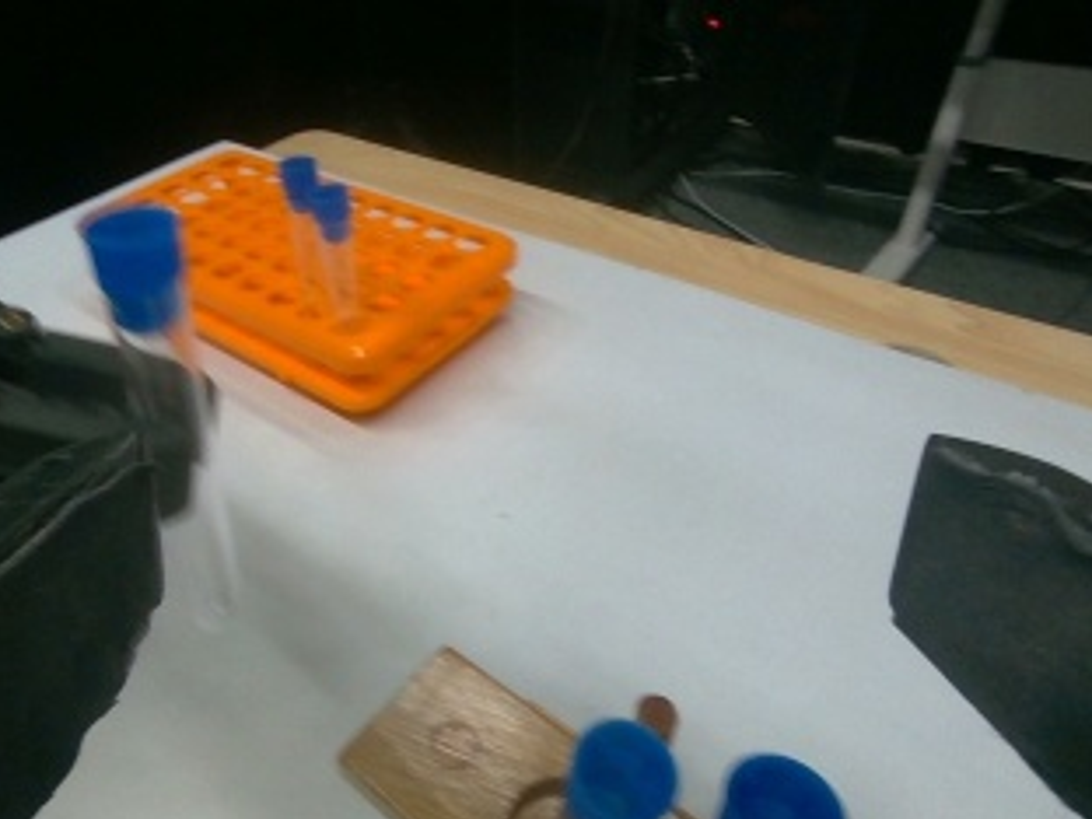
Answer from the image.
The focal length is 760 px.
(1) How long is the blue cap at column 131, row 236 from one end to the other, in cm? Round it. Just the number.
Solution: 2
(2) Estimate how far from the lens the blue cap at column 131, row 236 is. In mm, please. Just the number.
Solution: 129
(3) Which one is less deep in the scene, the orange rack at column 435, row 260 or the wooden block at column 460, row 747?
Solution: wooden block
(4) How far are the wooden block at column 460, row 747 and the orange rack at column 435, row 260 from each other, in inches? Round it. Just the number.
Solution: 11
